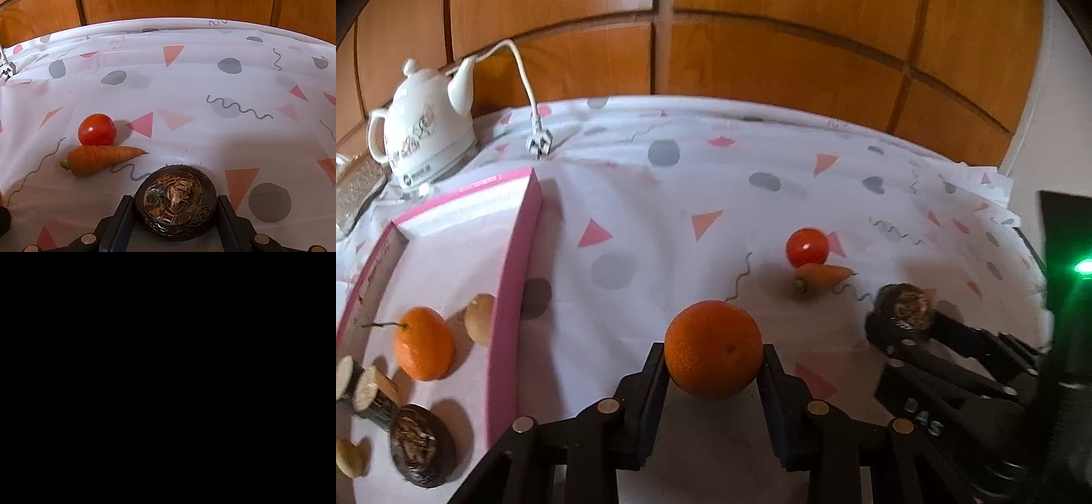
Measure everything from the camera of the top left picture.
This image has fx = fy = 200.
A gripper closing on the dark brown round fruit at x=175, y=208 needs an opening of about 4.5 centimetres.
Going straight from the carrot at x=100, y=159 to the dark brown round fruit at x=175, y=208 covers 6.5 centimetres.
When the tomato at x=97, y=130 and the dark brown round fruit at x=175, y=208 are compared by camera distance, the farther is the tomato.
The range from the camera to the carrot at x=100, y=159 is 13.2 centimetres.
